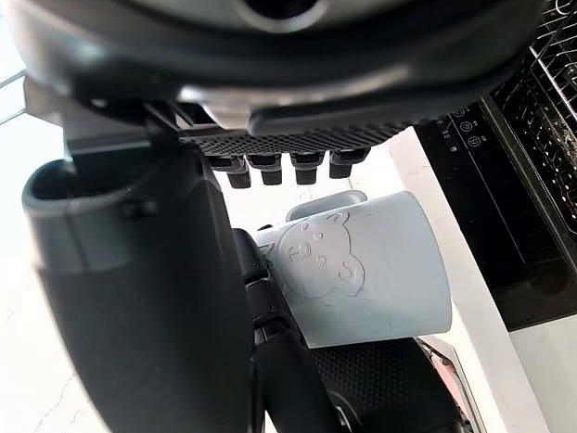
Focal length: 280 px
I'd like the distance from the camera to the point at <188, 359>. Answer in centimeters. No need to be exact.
5
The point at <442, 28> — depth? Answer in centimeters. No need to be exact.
4
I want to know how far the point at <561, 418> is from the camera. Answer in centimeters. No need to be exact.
28
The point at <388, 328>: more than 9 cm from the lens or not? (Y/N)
Y
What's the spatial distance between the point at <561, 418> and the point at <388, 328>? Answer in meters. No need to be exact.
0.33
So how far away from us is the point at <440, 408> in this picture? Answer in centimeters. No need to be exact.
13
